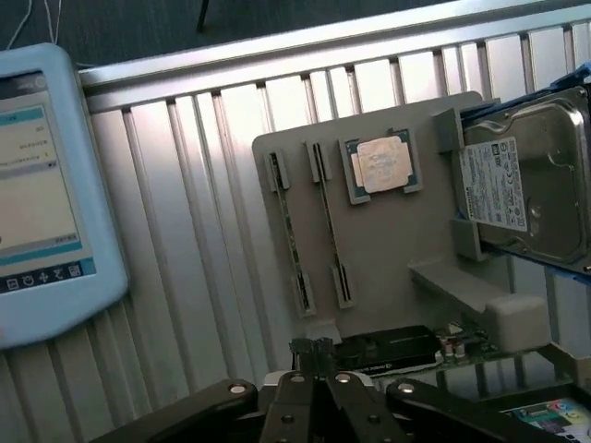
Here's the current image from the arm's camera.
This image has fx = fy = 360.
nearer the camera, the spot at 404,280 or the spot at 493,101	the spot at 493,101
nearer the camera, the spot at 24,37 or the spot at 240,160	the spot at 240,160
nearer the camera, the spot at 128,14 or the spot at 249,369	the spot at 249,369
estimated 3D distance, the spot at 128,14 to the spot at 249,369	117cm
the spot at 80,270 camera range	29cm
